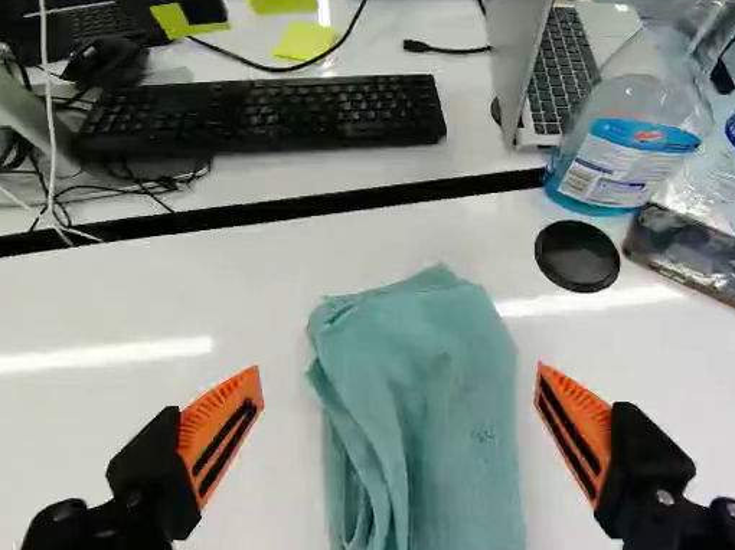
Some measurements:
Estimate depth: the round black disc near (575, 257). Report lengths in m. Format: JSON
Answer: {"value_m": 0.371}
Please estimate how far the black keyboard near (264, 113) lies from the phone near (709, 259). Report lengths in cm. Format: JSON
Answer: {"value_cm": 52.7}
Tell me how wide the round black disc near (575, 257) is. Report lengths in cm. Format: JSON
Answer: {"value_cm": 9.0}
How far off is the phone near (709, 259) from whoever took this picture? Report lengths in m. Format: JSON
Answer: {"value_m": 0.357}
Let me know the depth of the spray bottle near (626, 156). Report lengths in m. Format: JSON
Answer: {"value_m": 0.313}
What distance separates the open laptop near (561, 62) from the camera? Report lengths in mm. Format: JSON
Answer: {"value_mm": 468}
